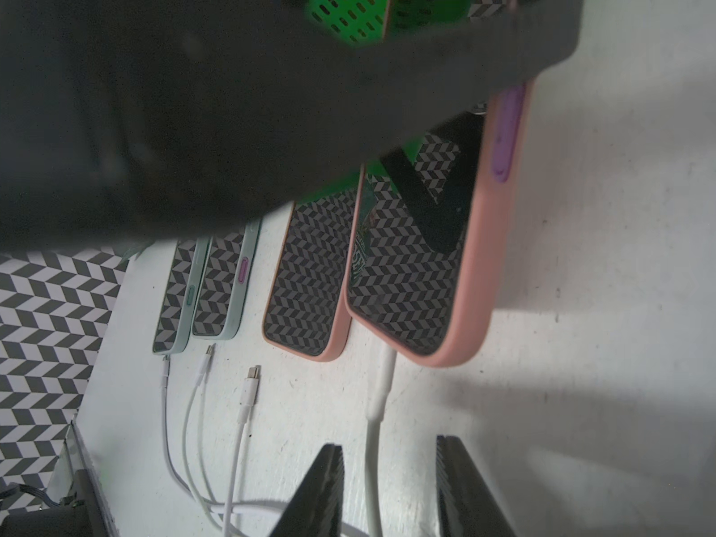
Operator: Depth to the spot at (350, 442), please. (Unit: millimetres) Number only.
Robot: 137
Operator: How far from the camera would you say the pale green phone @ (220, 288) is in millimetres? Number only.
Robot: 246
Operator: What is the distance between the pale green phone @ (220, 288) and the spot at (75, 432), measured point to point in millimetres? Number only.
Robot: 482
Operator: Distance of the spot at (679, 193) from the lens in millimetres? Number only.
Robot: 87
